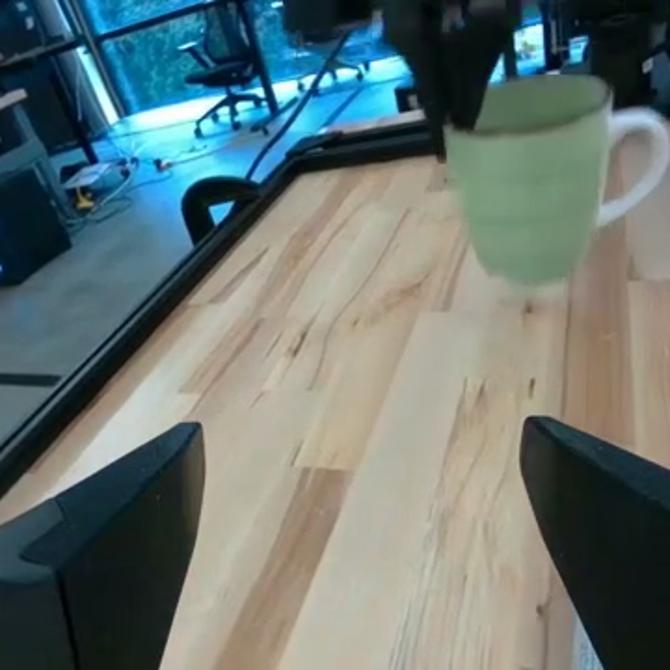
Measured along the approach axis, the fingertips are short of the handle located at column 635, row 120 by two hundred forty-five millimetres.
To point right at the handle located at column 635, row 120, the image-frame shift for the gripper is up.
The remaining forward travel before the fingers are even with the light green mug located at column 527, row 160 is two hundred twenty-two millimetres.
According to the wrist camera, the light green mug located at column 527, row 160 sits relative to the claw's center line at thirty-seven millimetres up.
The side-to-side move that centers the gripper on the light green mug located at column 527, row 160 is one hundred three millimetres to the right.
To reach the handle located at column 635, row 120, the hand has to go right.
